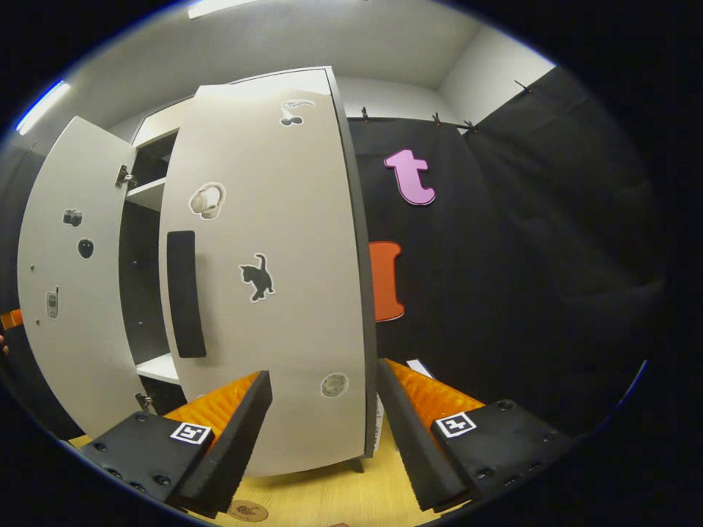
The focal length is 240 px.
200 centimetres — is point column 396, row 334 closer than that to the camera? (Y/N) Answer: Y
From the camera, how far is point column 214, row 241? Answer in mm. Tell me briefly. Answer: Along the camera's viewing axis, point column 214, row 241 is 289 millimetres out.
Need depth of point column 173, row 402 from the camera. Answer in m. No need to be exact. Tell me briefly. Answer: Looking through the camera, point column 173, row 402 is about 0.43 metres away.
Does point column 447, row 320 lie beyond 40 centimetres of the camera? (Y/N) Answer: Y
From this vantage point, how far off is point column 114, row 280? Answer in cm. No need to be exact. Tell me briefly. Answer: From the lens, point column 114, row 280 is about 32 centimetres away.
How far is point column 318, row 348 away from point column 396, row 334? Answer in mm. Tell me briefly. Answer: A string stretched from point column 318, row 348 to point column 396, row 334 would measure 662 millimetres.
